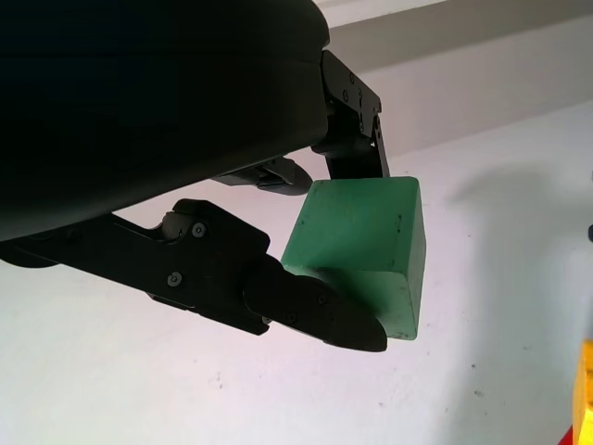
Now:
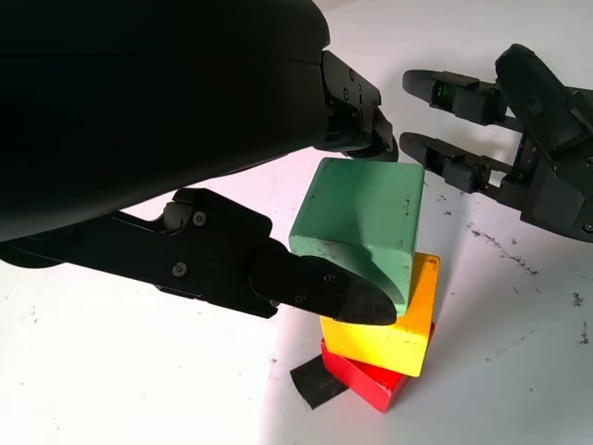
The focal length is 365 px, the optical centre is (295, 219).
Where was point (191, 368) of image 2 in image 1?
out of view
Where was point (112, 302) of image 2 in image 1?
[279, 380]
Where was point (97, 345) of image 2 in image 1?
[268, 420]
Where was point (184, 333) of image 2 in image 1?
[353, 417]
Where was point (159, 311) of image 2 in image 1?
[325, 392]
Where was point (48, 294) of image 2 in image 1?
[220, 366]
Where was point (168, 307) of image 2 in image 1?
[333, 389]
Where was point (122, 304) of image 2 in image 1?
[289, 382]
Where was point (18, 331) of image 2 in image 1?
[195, 398]
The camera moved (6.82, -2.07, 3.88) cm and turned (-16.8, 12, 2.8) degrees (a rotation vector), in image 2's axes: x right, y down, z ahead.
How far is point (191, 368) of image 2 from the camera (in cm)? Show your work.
Match in image 1: out of view, so can't triangulate
Depth ≈ 25.0 cm
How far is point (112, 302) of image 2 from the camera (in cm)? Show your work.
Match in image 1: (279, 380)
Lens distortion: small
With the camera's turn undone = (279, 380) rotated by (16.8, -12, -2.8) degrees = (210, 269)
Disparity in x = 210 - 112 = 98 px
Pixels from centre = 210 - 295 = -85 px
Depth = (focal length * move right - pixels from centre * move ahead) / disparity = (365 * 6.82 - (-85) * 3.88) / 98 = (2489.3 - (-329.8)) / 98 = 2819.1 / 98 = 28.8 cm
